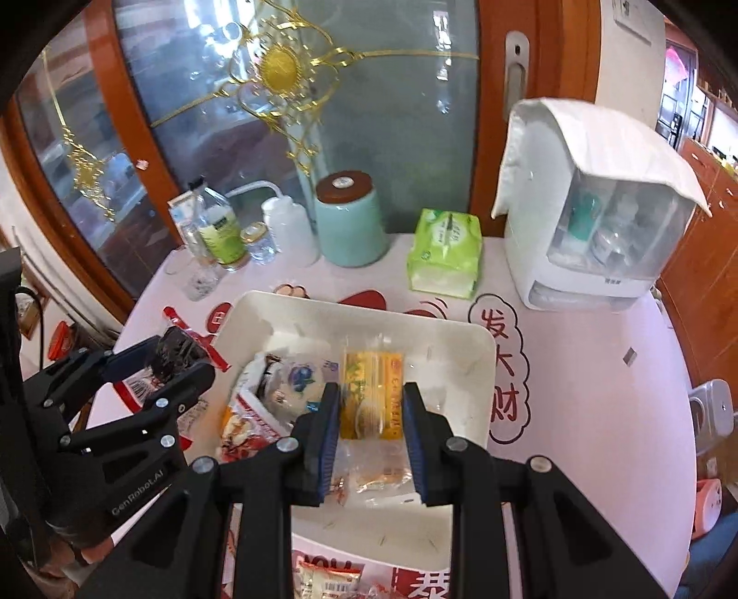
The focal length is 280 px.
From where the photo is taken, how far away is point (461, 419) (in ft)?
0.995

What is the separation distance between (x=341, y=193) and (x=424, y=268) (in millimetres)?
158

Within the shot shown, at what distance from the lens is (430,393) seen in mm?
327

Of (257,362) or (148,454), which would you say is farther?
(257,362)

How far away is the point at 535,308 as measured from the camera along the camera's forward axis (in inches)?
14.61

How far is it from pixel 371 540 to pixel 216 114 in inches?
25.54

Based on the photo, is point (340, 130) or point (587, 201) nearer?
point (587, 201)

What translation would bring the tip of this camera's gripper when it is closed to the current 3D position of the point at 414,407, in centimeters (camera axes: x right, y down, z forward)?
(1.5, -0.3, -3.0)

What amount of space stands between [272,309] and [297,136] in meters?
0.293

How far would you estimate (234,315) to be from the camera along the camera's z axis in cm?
32.9

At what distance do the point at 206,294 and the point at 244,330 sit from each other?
0.652ft

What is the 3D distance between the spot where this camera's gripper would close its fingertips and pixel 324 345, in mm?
258

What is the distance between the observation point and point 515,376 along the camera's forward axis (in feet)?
1.068

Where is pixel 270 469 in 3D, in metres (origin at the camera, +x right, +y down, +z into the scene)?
(-0.027, 0.041, 0.065)

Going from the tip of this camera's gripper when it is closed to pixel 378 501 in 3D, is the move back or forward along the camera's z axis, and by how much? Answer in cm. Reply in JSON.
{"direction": "forward", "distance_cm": 11.5}

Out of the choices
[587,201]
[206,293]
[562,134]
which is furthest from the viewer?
[206,293]

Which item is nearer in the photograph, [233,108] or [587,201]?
[587,201]

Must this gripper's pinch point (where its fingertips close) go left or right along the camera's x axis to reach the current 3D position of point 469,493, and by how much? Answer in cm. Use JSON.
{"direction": "right", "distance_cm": 2.3}

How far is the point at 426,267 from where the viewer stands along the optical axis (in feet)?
1.246

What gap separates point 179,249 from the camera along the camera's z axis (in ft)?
1.932

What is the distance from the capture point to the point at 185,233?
45.1 centimetres

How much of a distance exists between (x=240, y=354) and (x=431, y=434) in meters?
0.325

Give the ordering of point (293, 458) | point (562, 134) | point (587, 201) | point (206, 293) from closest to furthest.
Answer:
point (293, 458) < point (562, 134) < point (587, 201) < point (206, 293)

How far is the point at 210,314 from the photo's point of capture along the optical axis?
44.5cm

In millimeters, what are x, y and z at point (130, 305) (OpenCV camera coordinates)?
(-1070, -52, 924)

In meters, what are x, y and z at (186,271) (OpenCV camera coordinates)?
(-0.413, -0.103, 0.531)

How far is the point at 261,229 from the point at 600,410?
615 millimetres
